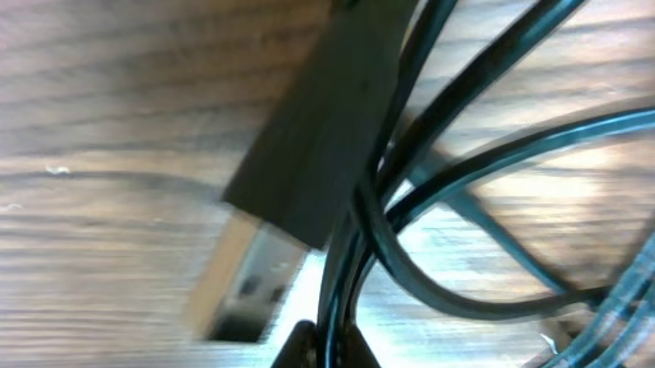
More than 8 cm between the camera and the spot at (452, 204)? (yes/no) Yes.
What's the distance to the spot at (595, 276) from the camera position in centimeters? No need to be exact. ~13 cm.
How far is the spot at (185, 148) from the spot at (592, 12) in centimeters? No need to be exact. ~10 cm.
Distance, the spot at (331, 234) to the spot at (511, 140) in centimeters? No need to be exact. ~5 cm.
What's the distance from my viewpoint to the spot at (537, 112) in centimeters? No need to be exact. ~10 cm.
What is the depth value of the spot at (511, 140) in centimeters? No need to be exact. ~10 cm.
Tell me if the spot at (592, 12) is nearer to the camera than 20 cm. (yes/no) Yes.
